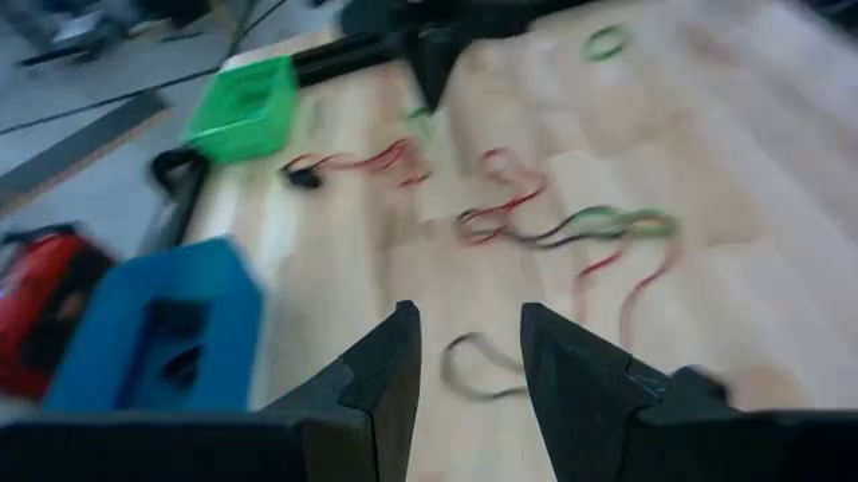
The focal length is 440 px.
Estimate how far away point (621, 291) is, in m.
0.325
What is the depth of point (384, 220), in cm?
43.1
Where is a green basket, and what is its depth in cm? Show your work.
Position in the image: (236, 129)
Endpoints: (187, 128), (296, 99)
Size in pixels = √((296 - 187)² + (128 - 99)²) = 113 px
True size ≈ 14.1 cm
Distance from the camera = focal length · true size / size in pixels = 440 · 14.1 / 113 = 54.9 cm
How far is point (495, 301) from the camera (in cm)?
34.6
